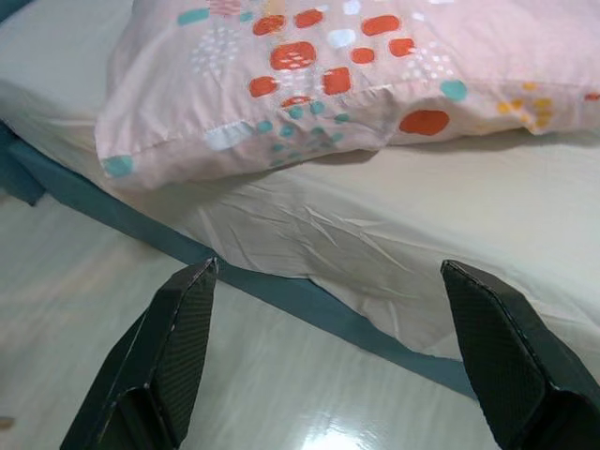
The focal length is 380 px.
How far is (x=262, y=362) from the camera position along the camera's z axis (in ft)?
2.55

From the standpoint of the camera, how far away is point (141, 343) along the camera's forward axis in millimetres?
74

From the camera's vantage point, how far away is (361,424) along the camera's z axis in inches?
28.48

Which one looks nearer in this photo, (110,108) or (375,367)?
(110,108)

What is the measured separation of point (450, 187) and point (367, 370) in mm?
453

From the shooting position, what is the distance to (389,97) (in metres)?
0.39

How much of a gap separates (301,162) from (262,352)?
1.552 ft

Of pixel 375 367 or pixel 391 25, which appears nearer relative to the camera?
pixel 391 25

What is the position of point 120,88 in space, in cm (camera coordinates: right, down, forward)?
(-20.9, -15.2, 43.4)

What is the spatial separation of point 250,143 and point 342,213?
13.8 centimetres

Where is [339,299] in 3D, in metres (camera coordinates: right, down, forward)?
(0.062, 0.131, 0.636)

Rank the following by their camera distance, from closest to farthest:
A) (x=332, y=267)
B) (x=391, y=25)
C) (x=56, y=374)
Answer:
(x=391, y=25), (x=332, y=267), (x=56, y=374)

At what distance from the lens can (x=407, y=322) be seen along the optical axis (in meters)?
0.57

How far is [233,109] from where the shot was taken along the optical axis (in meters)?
0.39

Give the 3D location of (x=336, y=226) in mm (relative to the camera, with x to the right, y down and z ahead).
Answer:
(41, 7, 467)

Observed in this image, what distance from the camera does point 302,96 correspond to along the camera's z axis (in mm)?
381

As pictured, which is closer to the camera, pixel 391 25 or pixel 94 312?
pixel 391 25

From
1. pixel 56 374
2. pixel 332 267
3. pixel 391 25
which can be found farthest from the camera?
pixel 56 374

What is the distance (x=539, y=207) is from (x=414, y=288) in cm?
19.0

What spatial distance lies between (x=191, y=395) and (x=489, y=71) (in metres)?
0.43

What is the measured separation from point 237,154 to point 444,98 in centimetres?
22.7

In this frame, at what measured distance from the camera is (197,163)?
1.370ft

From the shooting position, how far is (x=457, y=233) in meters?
0.47
